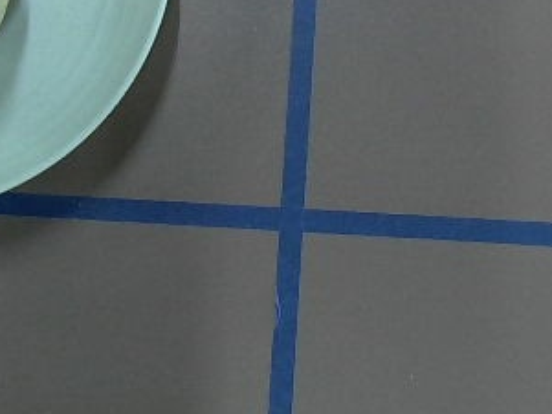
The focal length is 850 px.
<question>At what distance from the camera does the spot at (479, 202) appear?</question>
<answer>About 37.7 cm from the camera.</answer>
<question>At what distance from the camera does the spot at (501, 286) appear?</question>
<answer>About 37.4 cm from the camera.</answer>
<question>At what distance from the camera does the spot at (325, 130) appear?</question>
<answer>About 37.8 cm from the camera.</answer>
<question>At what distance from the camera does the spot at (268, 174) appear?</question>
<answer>About 37.5 cm from the camera.</answer>
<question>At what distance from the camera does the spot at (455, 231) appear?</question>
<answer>About 37.5 cm from the camera.</answer>
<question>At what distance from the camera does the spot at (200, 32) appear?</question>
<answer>About 38.0 cm from the camera.</answer>
